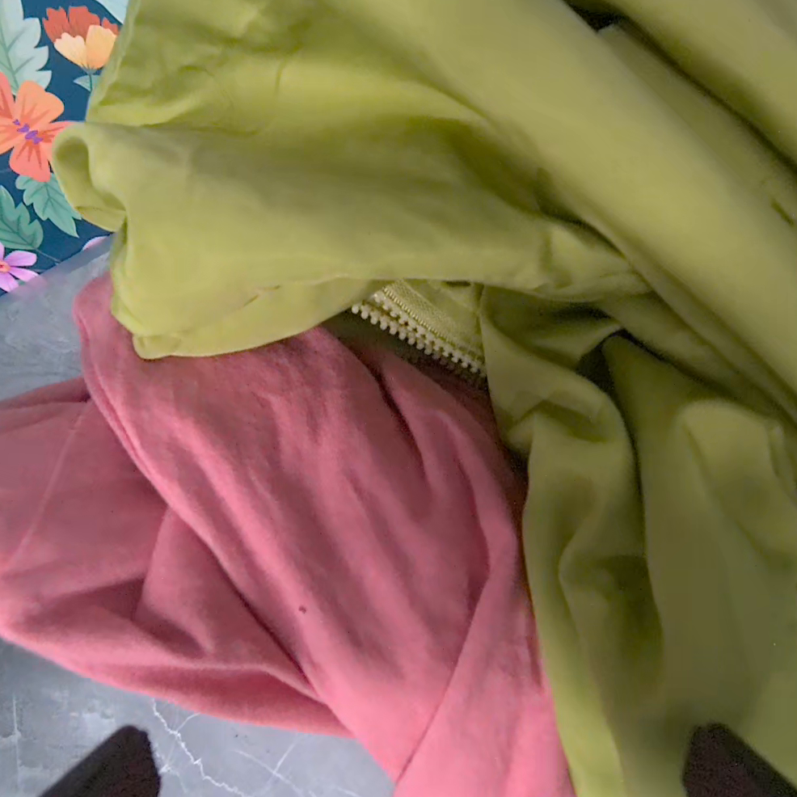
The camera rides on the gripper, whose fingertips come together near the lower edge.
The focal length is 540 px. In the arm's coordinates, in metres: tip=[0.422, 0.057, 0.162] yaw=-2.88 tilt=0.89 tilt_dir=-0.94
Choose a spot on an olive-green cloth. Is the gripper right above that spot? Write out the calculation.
Olive-green cloth: at (782, 227)
Where the gripper would land: (452, 735)
Offset right in the picture ~ 0.074 m
Offset up in the picture ~ 0.089 m
Picture right, in the arm's axes = (cos(yaw), sin(yaw)) = (cos(-2.88), sin(-2.88)) = (-0.966, -0.259)
Picture up, in the arm's axes = (-sin(yaw), cos(yaw)) = (0.259, -0.966)
Move = offset right * picture right + offset up * picture up = 0.074 * (-0.966, -0.259) + 0.089 * (0.259, -0.966) = (-0.048, -0.105) m
Goal = tip + move = (0.422, 0.057) + (-0.048, -0.105) = (0.374, -0.048) m
Distance to move = sqrt((-0.048)**2 + (-0.105)**2) = 0.115 m
Lined up (within 0.02 m)? 0.115 >= 0.02, so no
